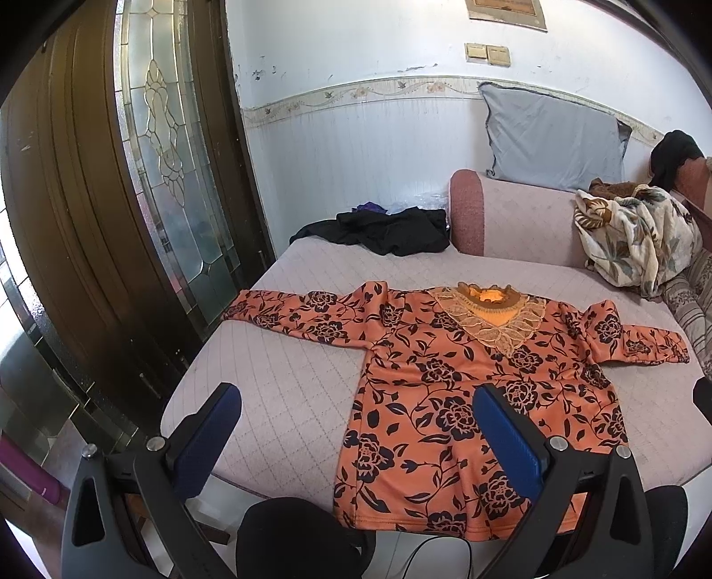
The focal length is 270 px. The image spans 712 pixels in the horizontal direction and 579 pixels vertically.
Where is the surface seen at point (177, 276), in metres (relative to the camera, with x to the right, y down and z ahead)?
(-0.605, -0.103, 0.788)

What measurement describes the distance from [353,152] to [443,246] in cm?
58.5

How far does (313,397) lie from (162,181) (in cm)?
82.1

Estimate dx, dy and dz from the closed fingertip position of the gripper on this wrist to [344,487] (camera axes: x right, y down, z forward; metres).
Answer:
(-0.013, 0.203, 0.172)

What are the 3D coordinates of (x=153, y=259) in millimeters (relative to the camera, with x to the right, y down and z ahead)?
(-622, -144, 667)

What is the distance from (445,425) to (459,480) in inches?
3.23

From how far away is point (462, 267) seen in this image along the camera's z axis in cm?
71.3

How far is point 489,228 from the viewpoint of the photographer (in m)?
0.747

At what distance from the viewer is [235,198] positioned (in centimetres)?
100.9

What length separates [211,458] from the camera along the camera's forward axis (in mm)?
76

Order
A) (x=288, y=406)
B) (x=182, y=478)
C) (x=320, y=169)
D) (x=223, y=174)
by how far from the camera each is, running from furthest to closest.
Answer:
1. (x=320, y=169)
2. (x=223, y=174)
3. (x=288, y=406)
4. (x=182, y=478)

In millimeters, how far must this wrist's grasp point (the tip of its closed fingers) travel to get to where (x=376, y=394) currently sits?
292

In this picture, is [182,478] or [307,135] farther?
[307,135]

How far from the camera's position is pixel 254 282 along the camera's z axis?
1209 mm

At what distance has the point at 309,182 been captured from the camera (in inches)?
44.92

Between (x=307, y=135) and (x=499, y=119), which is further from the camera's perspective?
(x=307, y=135)

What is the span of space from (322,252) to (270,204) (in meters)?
0.583

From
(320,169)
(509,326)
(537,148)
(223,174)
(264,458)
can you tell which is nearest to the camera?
(264,458)

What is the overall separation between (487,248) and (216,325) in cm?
102.0

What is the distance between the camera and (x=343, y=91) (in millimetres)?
841

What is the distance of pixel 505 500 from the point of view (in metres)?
0.242

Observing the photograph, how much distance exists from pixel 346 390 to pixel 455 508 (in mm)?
250

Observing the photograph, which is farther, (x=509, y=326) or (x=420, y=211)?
(x=420, y=211)

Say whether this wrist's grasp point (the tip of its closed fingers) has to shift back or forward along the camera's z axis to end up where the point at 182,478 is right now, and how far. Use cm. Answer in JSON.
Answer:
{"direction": "back", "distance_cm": 7.4}

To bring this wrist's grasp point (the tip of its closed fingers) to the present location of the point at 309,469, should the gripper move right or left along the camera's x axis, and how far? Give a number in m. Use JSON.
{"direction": "left", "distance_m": 0.062}

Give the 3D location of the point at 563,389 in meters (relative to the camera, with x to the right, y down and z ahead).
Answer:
(0.339, 0.134, 0.332)

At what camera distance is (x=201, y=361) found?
51.7 cm
